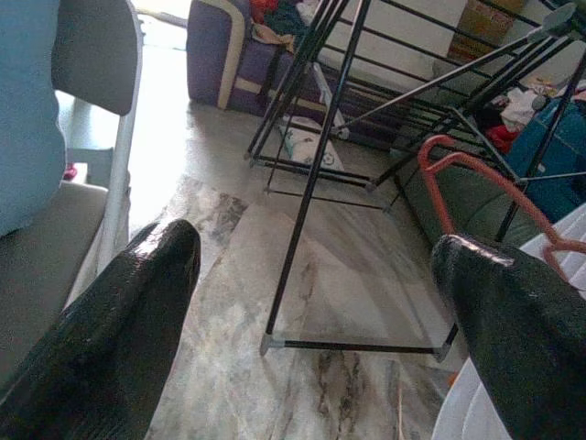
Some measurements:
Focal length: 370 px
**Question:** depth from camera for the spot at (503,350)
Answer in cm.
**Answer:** About 7.4cm.

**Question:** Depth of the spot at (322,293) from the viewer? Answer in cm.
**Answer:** About 113.1cm.

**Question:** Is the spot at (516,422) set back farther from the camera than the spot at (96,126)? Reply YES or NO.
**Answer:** NO.

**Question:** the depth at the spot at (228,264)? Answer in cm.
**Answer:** About 108.5cm.

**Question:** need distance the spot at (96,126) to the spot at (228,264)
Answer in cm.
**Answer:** About 49.2cm.

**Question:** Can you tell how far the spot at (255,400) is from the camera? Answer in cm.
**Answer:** About 83.8cm.

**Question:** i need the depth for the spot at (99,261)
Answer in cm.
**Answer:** About 53.9cm.

